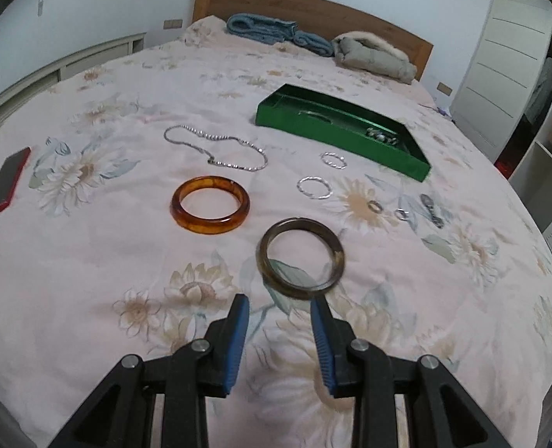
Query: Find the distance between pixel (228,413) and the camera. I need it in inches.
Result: I'd estimate 4.6 in.
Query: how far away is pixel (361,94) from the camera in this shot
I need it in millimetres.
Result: It's 711 mm away.
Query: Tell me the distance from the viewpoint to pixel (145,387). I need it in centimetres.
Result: Pixel (145,387) sits about 5.4 cm away.
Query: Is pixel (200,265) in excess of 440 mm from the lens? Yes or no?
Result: No
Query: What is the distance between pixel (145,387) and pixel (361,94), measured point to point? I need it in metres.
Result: Estimated: 0.897 m.
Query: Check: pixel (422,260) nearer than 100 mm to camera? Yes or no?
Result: No
